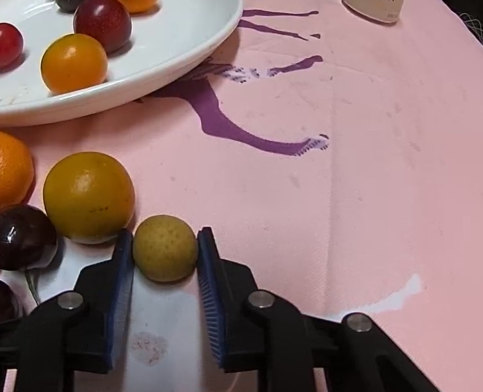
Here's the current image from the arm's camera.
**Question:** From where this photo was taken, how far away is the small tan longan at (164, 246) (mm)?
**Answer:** 110

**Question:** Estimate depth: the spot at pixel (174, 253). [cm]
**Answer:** 11.0

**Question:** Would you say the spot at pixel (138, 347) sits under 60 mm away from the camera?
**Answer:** No.

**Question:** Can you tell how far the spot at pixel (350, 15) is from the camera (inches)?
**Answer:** 10.8

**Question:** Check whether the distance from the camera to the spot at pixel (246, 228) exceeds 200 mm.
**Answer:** No.

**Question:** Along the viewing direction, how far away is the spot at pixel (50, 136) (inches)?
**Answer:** 5.9

